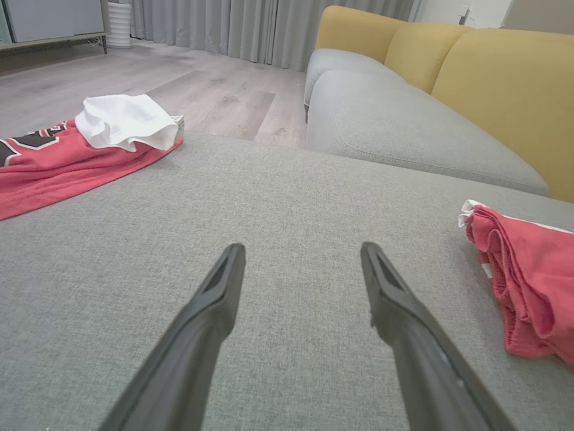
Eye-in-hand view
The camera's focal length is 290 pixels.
For point (291, 15) versus point (473, 48), closer to the camera is point (473, 48).
distance from point (291, 15) to point (500, 68) is roughly 2.86 meters
The actual distance between point (222, 89) and point (75, 352) is close to 2.26 meters.
Comparing how far point (75, 352) and point (500, 68) are from the camera, the farther is point (500, 68).
A string stretched from point (473, 48) to point (238, 396) would measure 1.57 meters.
Point (222, 89) sits 2.17 meters from the camera.
Depth-wise, of point (111, 130) and point (238, 396), the nearer is point (238, 396).
